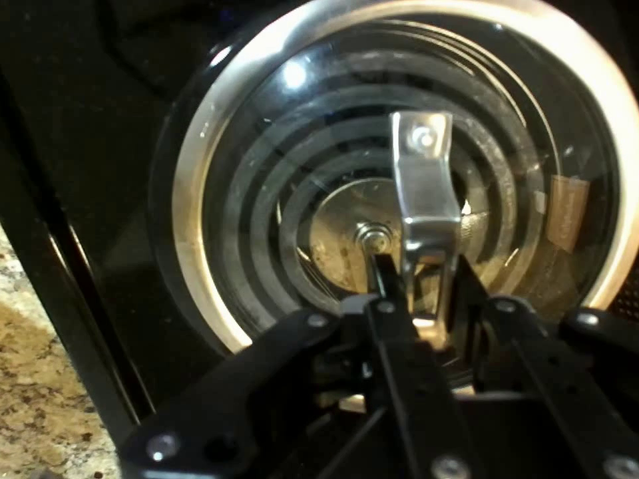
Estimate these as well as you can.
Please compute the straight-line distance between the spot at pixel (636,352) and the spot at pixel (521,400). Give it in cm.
3.2 cm
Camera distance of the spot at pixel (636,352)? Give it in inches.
4.2 in
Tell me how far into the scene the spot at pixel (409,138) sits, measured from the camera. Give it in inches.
6.1 in
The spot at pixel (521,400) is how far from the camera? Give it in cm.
9.7 cm
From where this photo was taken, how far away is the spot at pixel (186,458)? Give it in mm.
80 mm
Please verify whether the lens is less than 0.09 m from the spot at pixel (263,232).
no
